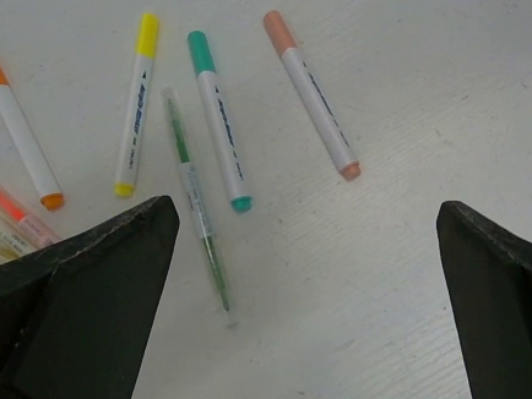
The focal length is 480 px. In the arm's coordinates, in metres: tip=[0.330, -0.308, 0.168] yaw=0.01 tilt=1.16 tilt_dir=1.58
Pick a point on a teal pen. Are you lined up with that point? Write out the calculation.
Teal pen: at (188, 173)
Going straight down, the gripper lands at: (314, 249)
Offset right in the image ~ -0.079 m
Offset up in the image ~ 0.045 m
Image right, in the arm's axes = (cos(yaw), sin(yaw)) = (cos(0.01), sin(0.01)) = (1.000, 0.010)
Image up, in the arm's axes = (-sin(yaw), cos(yaw)) = (-0.010, 1.000)
Move = offset right * image right + offset up * image up = -0.079 * (1.000, 0.010) + 0.045 * (-0.010, 1.000) = (-0.079, 0.044) m
Goal = tip + move = (0.330, -0.308) + (-0.079, 0.044) = (0.251, -0.264) m
Length of the move = sqrt((-0.079)**2 + 0.044**2) = 0.090 m
Lined up (within 0.02 m)? 0.090 >= 0.02, so no
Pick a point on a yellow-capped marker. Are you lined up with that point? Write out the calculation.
Yellow-capped marker: at (150, 26)
Going straight down, the gripper lands at: (314, 249)
Offset right in the image ~ -0.112 m
Offset up in the image ~ 0.145 m
Image right, in the arm's axes = (cos(yaw), sin(yaw)) = (cos(0.01), sin(0.01)) = (1.000, 0.010)
Image up, in the arm's axes = (-sin(yaw), cos(yaw)) = (-0.010, 1.000)
Move = offset right * image right + offset up * image up = -0.112 * (1.000, 0.010) + 0.145 * (-0.010, 1.000) = (-0.113, 0.144) m
Goal = tip + move = (0.330, -0.308) + (-0.113, 0.144) = (0.217, -0.164) m
Length of the move = sqrt((-0.113)**2 + 0.144**2) = 0.183 m
Lined up (within 0.02 m)? 0.183 >= 0.02, so no
